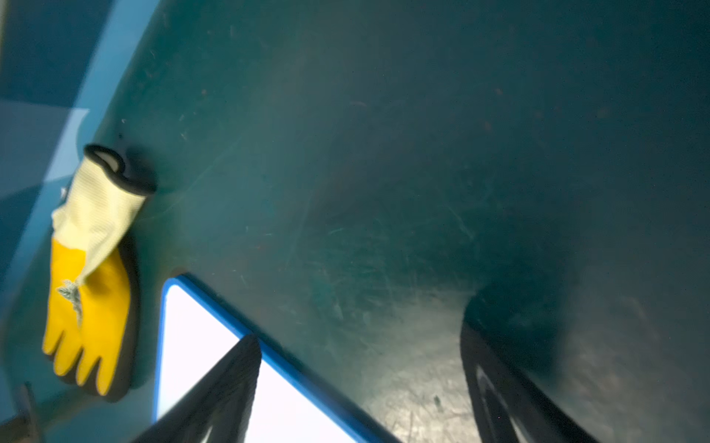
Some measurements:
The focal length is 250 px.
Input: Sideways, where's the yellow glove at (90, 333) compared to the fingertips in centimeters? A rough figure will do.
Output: Left: 23 cm.
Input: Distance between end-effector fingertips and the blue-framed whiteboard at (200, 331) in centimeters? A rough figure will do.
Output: About 14 cm.
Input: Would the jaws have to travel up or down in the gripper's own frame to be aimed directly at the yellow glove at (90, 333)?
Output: Down.
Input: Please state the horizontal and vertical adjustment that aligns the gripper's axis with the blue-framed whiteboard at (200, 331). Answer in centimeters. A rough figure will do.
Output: Left: 11 cm, down: 6 cm.
